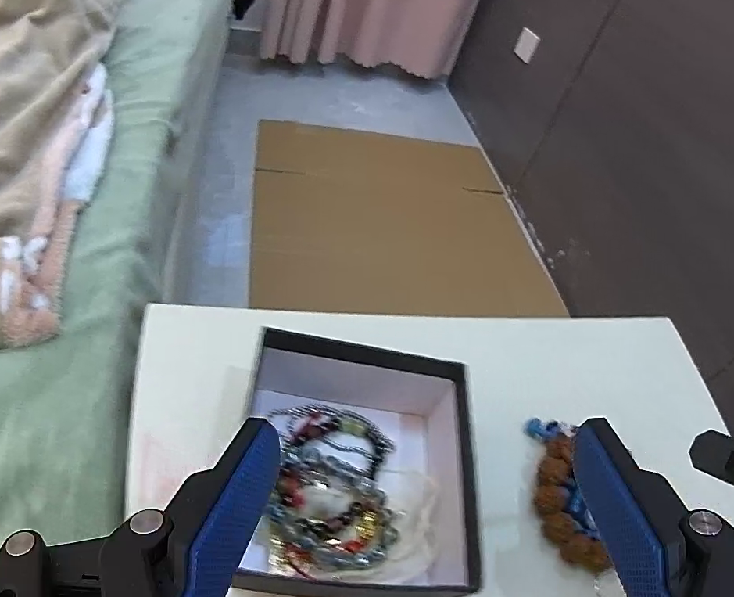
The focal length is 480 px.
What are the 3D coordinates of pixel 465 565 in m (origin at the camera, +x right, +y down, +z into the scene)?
(0.039, 0.115, 0.181)

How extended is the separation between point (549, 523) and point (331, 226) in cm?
87.0

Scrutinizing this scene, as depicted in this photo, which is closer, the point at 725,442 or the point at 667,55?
the point at 725,442

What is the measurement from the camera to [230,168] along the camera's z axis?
1.098 metres

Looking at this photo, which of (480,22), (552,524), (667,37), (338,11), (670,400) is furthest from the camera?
(480,22)

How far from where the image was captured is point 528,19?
1.169 meters

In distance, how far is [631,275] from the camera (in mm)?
847

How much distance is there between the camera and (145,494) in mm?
212

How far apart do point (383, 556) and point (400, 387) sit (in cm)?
9.0

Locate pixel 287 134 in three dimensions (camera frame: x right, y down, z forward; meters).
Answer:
(-0.222, -0.438, 1.241)

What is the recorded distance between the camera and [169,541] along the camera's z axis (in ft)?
0.236

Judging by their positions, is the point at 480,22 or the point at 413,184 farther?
the point at 480,22

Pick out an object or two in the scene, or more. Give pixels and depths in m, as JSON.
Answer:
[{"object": "box", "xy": [460, 441], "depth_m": 0.220}]

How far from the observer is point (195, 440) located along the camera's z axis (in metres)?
0.239

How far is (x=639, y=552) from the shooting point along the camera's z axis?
0.068 meters

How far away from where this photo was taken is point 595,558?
0.738ft

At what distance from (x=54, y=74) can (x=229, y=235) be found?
60.3 cm

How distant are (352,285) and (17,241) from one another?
0.729 m
